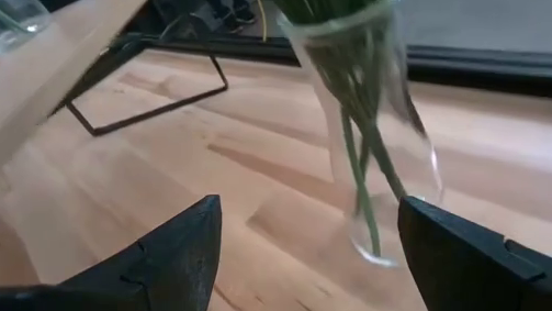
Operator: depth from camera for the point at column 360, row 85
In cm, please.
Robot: 13.7 cm
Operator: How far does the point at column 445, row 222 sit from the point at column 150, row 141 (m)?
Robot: 0.378 m
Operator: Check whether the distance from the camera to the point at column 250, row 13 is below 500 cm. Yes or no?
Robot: yes
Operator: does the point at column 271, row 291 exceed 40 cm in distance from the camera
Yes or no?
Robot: no
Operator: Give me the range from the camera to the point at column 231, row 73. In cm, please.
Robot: 46.4 cm
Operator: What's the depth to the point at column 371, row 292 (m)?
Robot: 0.193 m
